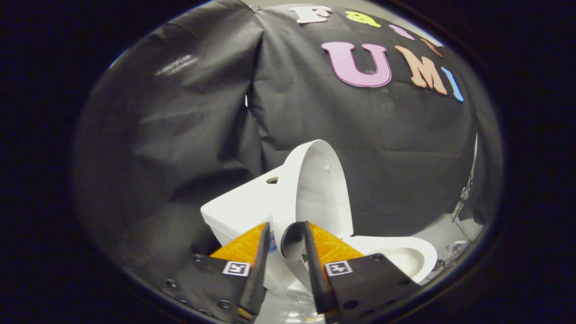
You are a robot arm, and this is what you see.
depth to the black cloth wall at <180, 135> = 293 mm
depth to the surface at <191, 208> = 287 mm
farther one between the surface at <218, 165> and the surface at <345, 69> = the surface at <345, 69>
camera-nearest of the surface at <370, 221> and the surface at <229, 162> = the surface at <229, 162>
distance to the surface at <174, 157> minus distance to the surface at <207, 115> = -90 mm
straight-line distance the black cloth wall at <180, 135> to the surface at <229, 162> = 183 mm
